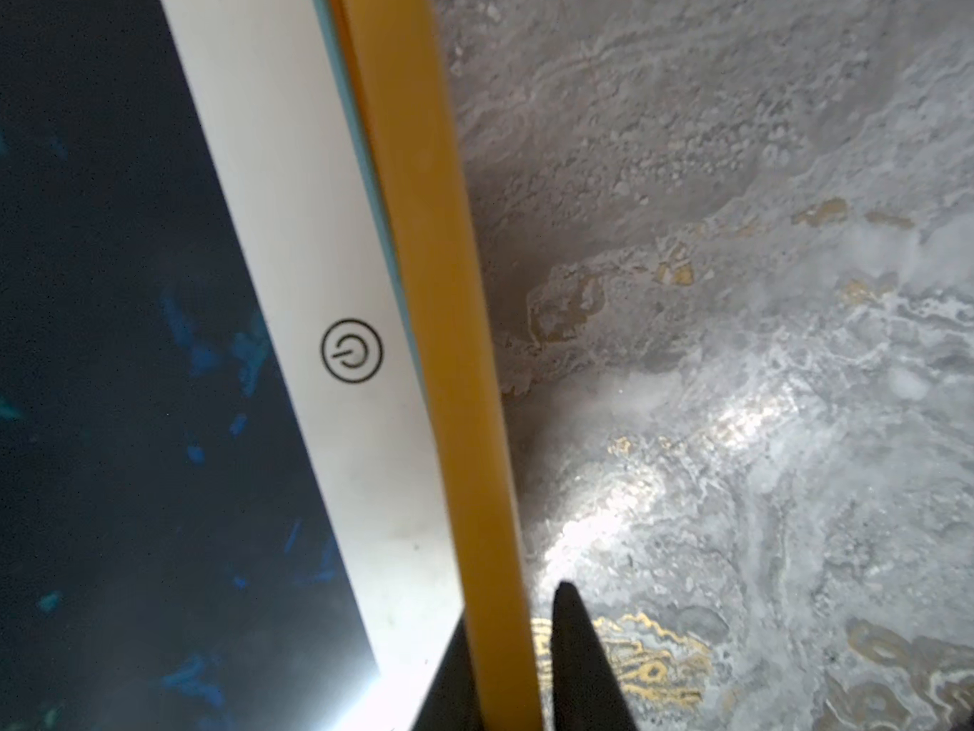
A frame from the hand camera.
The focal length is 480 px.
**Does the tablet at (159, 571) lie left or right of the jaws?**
left

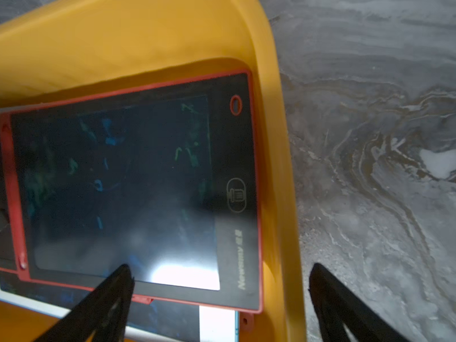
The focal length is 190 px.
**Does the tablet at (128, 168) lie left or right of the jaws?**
left

